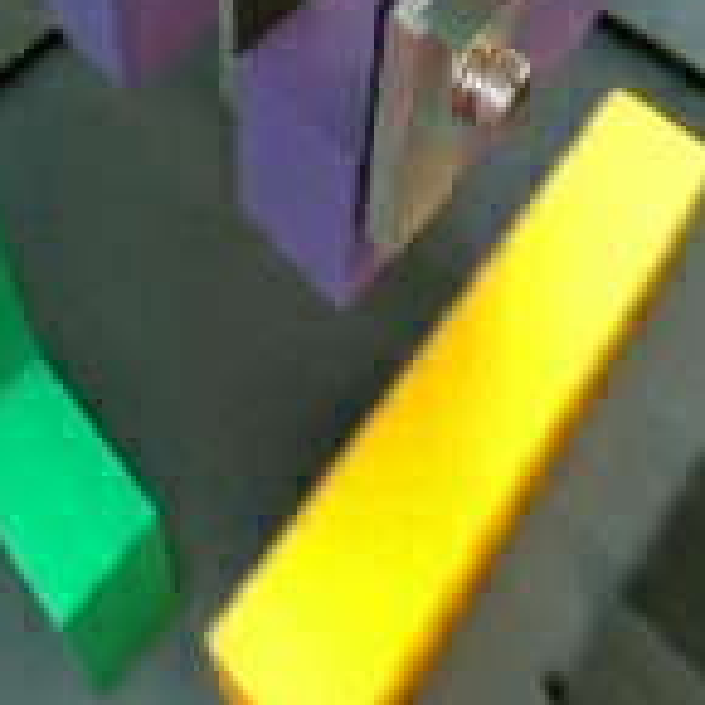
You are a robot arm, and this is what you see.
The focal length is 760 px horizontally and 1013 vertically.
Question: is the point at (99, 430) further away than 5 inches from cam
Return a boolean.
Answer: True

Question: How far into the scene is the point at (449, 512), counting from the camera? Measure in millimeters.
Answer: About 199 millimeters from the camera.

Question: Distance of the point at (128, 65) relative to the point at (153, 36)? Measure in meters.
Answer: Straight line: 0.009 meters.

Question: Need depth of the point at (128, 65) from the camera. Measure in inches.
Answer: It's 7.6 inches away.

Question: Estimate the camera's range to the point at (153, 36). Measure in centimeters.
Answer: It's 19.6 centimeters away.

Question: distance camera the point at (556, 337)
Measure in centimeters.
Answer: 22.5 centimeters or so.

